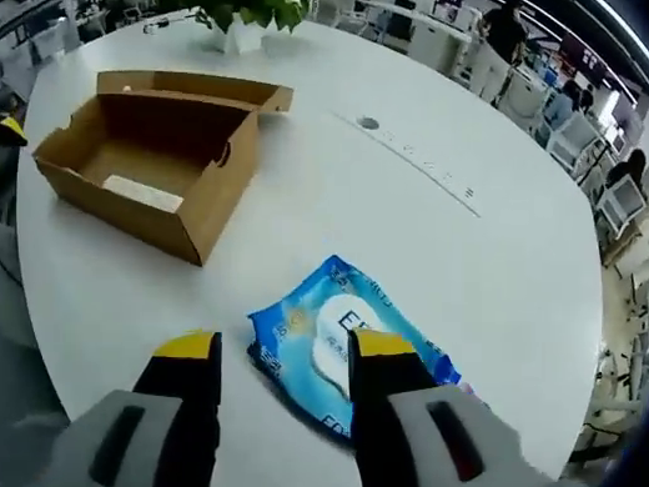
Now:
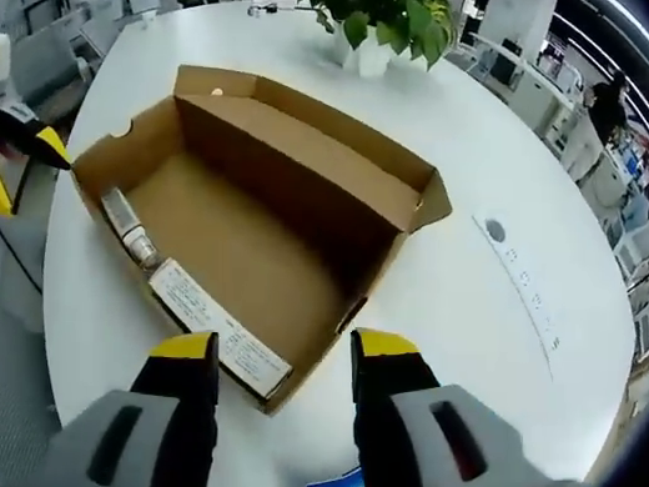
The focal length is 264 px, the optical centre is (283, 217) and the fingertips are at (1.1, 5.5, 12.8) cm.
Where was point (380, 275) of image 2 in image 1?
[241, 130]
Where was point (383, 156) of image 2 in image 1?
[250, 94]
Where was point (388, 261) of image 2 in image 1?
[247, 128]
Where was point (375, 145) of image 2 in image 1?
[247, 89]
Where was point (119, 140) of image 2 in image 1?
[65, 131]
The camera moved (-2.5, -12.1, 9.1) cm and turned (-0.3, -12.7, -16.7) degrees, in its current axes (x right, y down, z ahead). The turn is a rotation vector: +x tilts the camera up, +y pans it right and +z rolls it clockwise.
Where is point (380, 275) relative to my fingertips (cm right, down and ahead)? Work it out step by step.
Match in image 1: (241, 130)
Lens distortion: too large to triangulate
Depth ≈ 15.3 cm
Right of the camera ≈ 6.0 cm
Down from the camera ≈ 3.6 cm
Offset = (right, down, depth) − fingertips = (6.0, 3.6, 15.3) − (1.1, 5.5, 12.8) = (4.9, -1.9, 2.5) cm
Would the fingertips close on that exact spot? no
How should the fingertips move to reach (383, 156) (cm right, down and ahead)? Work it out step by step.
Match in image 1: (250, 94)
Lens distortion: too large to triangulate
Depth ≈ 30.5 cm
Right of the camera ≈ 12.5 cm
Down from the camera ≈ -7.6 cm
Offset = (right, down, depth) − fingertips = (12.5, -7.6, 30.5) − (1.1, 5.5, 12.8) = (11.4, -13.1, 17.7) cm
Would the fingertips close on that exact spot? no
